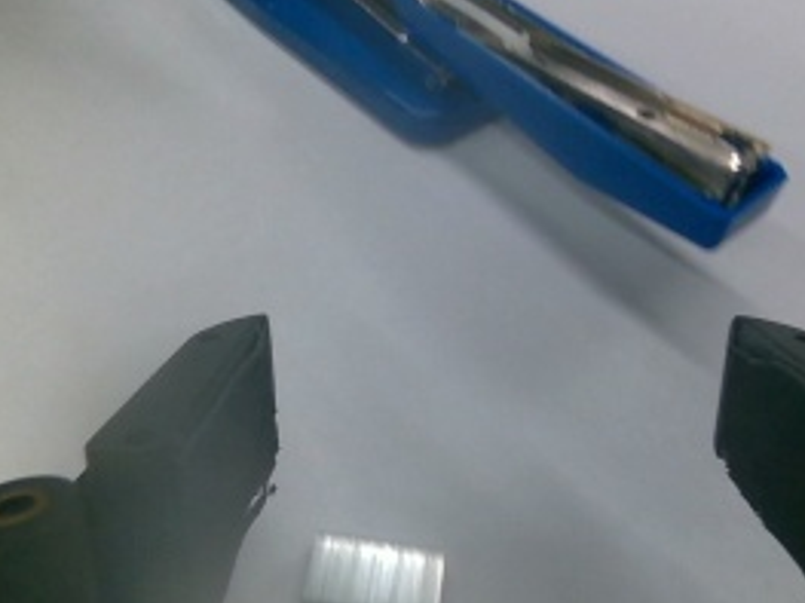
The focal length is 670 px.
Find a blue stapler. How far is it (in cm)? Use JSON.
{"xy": [439, 53], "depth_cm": 18.3}
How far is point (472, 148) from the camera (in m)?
0.195
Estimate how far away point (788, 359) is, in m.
0.080
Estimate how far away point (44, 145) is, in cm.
18.9
